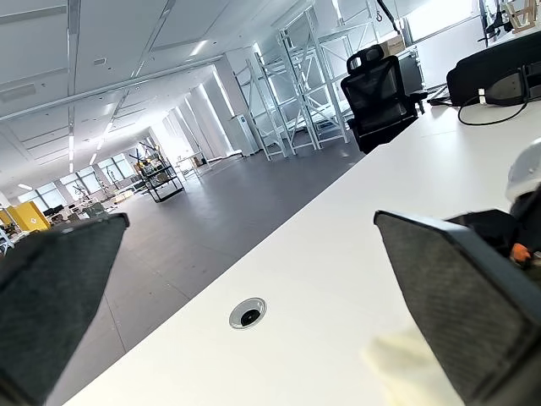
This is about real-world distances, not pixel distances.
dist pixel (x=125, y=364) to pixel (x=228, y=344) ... 0.196 meters
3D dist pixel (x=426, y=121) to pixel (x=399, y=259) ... 1.287 meters
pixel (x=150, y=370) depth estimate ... 0.387 meters
